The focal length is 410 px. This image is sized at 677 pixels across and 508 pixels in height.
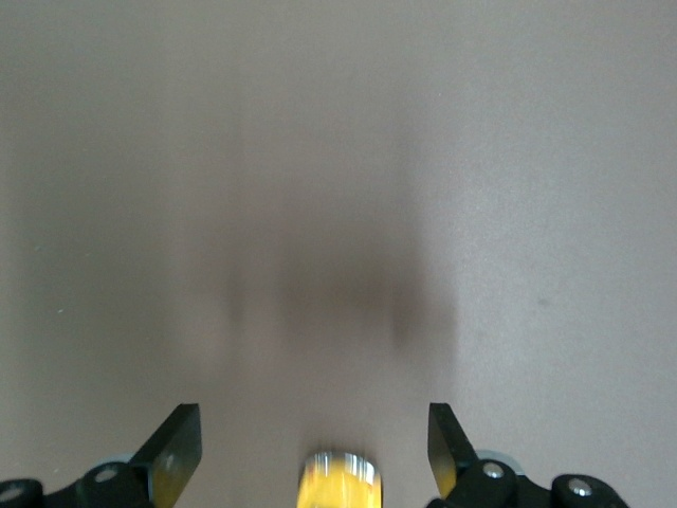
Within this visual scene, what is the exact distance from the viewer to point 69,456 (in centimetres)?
25.0

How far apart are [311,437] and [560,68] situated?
0.740 feet

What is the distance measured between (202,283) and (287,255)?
0.052m

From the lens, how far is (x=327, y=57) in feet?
0.691

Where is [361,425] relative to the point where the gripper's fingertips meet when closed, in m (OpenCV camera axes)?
(0.021, 0.027, 0.055)

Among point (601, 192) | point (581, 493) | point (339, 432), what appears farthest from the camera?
point (339, 432)

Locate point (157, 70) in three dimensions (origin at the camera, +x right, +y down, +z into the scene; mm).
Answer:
(-103, -105, 227)

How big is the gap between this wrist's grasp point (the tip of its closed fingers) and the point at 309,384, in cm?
5.9

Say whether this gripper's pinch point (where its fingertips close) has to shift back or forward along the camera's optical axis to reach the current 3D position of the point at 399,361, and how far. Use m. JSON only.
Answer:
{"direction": "forward", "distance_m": 0.050}

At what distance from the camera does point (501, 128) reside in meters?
0.199

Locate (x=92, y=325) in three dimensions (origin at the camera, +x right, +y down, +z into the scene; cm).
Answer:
(-14.9, 4.0, 24.3)

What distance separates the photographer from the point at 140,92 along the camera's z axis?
22.9 centimetres

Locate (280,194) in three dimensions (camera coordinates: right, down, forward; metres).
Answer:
(-0.033, -0.034, 0.219)

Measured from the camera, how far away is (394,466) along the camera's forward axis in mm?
217

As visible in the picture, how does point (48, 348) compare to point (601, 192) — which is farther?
point (48, 348)

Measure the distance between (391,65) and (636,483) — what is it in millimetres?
238

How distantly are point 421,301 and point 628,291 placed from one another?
9.8 cm

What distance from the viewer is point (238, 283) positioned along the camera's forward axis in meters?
0.226

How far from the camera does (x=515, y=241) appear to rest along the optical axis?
0.201 metres

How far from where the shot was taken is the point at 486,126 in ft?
0.656

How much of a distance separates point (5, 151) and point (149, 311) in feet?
0.435

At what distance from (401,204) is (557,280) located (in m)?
0.085

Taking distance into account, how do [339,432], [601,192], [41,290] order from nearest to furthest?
[601,192] < [339,432] < [41,290]

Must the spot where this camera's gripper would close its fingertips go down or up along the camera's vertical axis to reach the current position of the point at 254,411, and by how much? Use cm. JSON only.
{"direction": "down", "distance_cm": 2.3}

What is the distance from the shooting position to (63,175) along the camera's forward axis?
0.240m

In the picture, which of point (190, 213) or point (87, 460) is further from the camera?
point (87, 460)

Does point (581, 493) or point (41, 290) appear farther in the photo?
point (41, 290)
